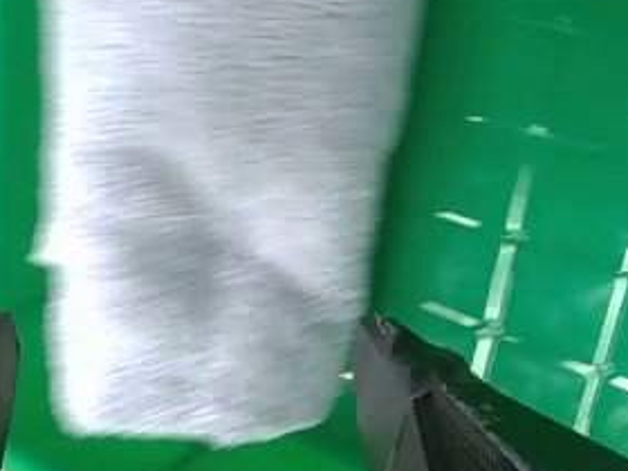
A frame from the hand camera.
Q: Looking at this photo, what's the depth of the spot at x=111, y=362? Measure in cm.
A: The spot at x=111, y=362 sits about 19.9 cm away.
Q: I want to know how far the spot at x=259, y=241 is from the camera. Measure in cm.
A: Looks like 19.8 cm.
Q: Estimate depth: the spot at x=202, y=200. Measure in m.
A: That's 0.191 m.
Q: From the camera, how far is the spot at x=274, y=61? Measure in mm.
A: Roughly 179 mm from the viewpoint.
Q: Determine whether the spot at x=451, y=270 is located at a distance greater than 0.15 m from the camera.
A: yep
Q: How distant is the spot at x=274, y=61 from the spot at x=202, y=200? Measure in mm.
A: About 34 mm, straight-line.
